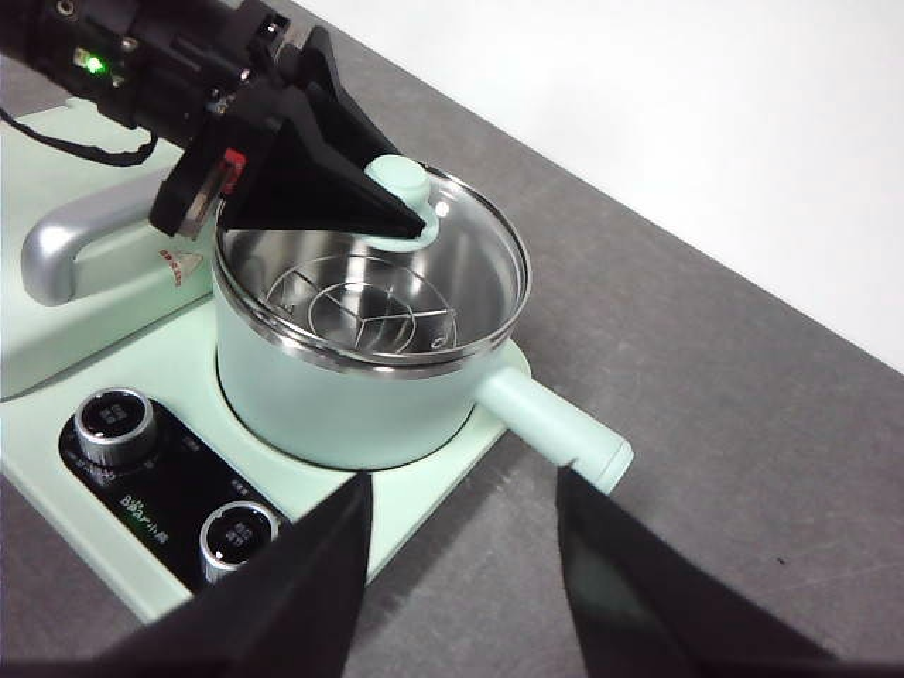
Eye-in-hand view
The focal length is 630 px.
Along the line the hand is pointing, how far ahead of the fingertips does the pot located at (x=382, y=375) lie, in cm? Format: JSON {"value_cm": 14.6}
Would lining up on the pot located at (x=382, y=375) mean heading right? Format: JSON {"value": false}
